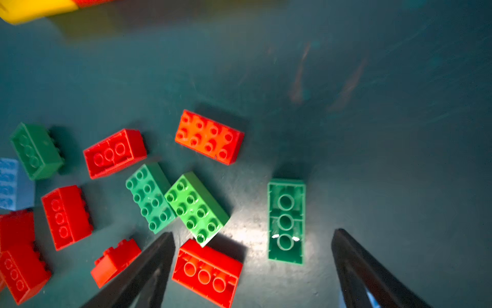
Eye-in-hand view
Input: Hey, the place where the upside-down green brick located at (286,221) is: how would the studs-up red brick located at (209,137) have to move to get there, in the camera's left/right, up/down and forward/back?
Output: 7.1 cm right / 7.0 cm down / 1.2 cm back
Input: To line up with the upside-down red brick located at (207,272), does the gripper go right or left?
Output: Left
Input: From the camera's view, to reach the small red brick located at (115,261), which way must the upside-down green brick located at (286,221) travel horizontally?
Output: Left
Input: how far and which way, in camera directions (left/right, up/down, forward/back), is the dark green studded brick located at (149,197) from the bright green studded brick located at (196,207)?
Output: 5.5 cm left / 0.5 cm up / 1.3 cm forward
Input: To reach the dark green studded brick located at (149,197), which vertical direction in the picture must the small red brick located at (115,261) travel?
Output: Up
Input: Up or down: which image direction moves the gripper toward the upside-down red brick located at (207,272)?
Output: Down
